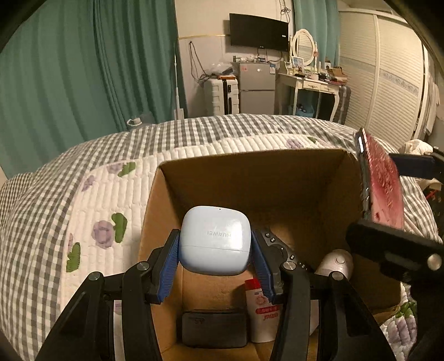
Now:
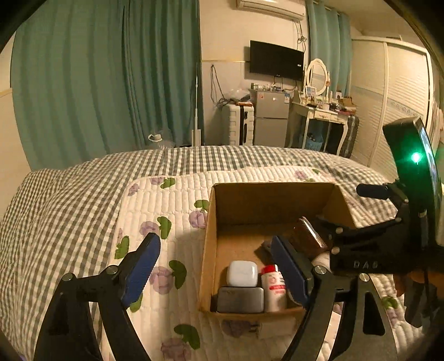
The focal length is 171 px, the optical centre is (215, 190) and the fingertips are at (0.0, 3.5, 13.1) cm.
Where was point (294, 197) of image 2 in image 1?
[287, 171]
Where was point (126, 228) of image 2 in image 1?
[77, 232]
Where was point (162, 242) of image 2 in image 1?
[116, 247]
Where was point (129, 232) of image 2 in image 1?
[81, 236]
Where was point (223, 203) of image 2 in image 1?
[182, 188]
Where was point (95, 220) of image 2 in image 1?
[45, 227]
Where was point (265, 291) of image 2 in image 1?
[249, 317]
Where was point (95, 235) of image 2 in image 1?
[44, 245]
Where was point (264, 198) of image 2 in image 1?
[242, 177]
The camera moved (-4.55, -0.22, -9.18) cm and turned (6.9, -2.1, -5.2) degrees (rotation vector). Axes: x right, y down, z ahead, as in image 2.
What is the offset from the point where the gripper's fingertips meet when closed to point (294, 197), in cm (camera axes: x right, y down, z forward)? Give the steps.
In image 1: (287, 171)
Lens distortion: small
Without the rotation = (287, 171) rotated by (-6.9, 2.1, 5.2) degrees = (295, 198)
Parallax in x = 295 - 294 = 1 px, too small to triangulate
Depth by eye ≈ 27.2 cm
Right of the camera ≈ 13.6 cm
Down from the camera ≈ 1.2 cm
From the fingertips = (right, down, depth) - fingertips = (13.6, 1.2, 27.2) - (0.0, 3.5, 13.1) = (13.6, -2.3, 14.1) cm
Is that point where the fingertips would close? no
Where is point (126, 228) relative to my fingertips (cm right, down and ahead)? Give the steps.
In image 1: (77, 232)
Lens distortion: too large to triangulate
Depth by eye ≈ 28.8 cm
Right of the camera ≈ -16.9 cm
Down from the camera ≈ 7.3 cm
From the fingertips = (right, down, depth) - fingertips = (-16.9, 7.3, 28.8) - (0.0, 3.5, 13.1) = (-16.9, 3.8, 15.7) cm
Is that point where the fingertips would close? no
